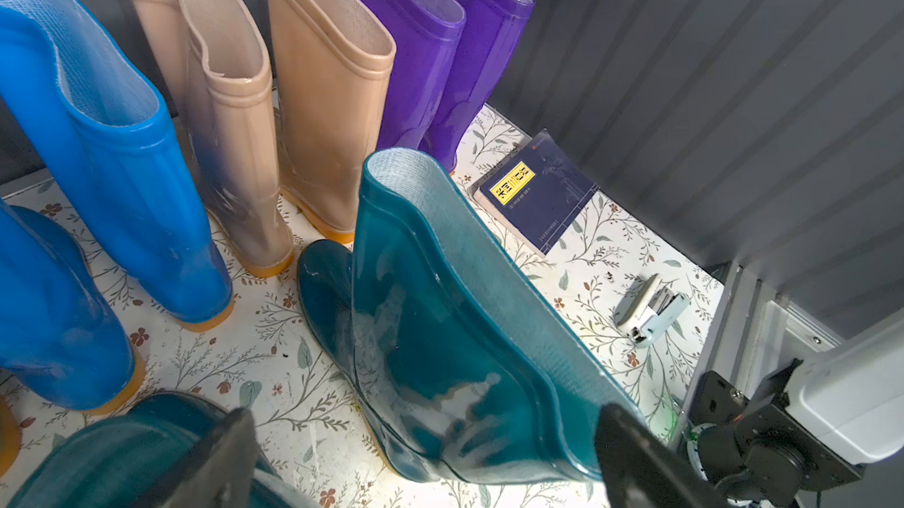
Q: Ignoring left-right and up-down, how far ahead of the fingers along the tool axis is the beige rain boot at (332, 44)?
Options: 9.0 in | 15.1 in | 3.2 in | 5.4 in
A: 9.0 in
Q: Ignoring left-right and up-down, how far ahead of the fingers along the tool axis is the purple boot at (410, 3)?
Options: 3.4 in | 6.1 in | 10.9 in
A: 10.9 in
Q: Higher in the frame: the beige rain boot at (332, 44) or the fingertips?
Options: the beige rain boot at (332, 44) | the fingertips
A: the beige rain boot at (332, 44)
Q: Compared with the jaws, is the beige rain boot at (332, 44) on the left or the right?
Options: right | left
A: left
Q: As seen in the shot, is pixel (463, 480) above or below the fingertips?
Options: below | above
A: below
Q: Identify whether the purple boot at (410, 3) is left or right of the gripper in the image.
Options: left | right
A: left
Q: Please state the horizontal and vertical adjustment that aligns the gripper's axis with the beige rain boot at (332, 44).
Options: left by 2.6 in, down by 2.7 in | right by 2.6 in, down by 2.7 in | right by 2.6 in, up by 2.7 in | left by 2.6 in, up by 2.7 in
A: left by 2.6 in, up by 2.7 in
